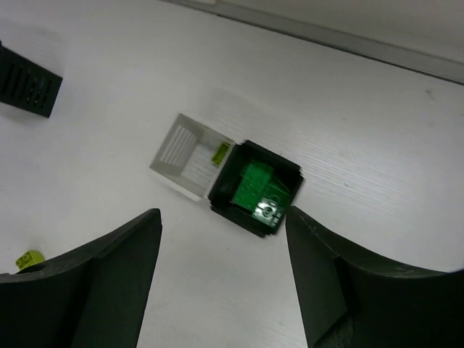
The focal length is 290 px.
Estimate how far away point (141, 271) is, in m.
0.116
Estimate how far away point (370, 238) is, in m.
0.378
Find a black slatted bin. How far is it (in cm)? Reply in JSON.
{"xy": [30, 87], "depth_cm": 43.6}
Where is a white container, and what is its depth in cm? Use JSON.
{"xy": [184, 164], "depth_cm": 42.5}
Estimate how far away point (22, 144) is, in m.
0.492
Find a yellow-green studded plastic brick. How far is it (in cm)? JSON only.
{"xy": [32, 257], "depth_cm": 45.0}
